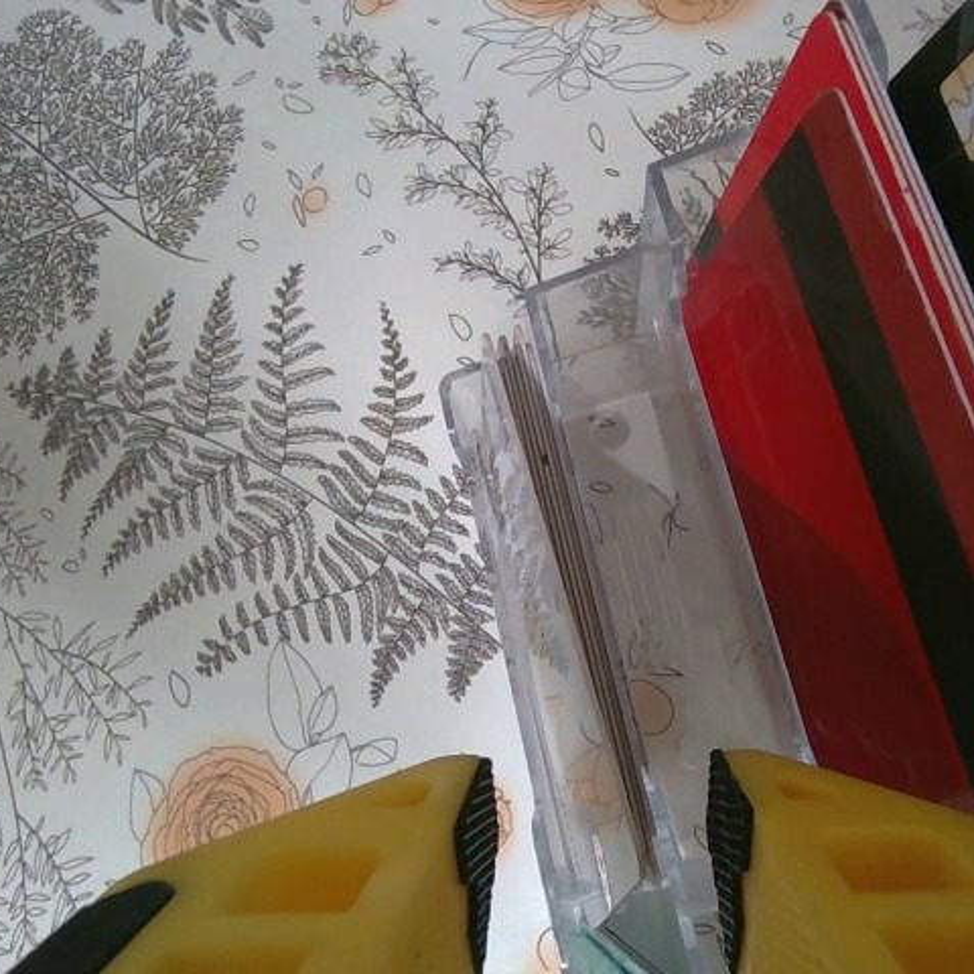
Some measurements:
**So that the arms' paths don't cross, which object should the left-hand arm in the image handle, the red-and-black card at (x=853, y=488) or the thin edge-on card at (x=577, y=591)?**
The thin edge-on card

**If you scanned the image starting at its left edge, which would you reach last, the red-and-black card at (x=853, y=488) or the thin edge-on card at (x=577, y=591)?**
The red-and-black card

